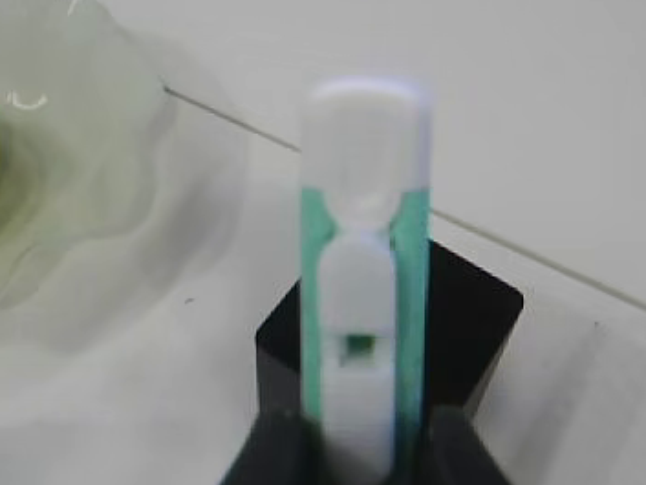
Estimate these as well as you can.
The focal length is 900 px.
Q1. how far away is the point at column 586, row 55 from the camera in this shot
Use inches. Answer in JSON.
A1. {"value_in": 21.2}

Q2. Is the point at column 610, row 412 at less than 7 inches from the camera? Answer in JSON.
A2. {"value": false}

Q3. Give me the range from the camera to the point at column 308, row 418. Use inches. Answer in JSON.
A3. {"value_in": 4.4}

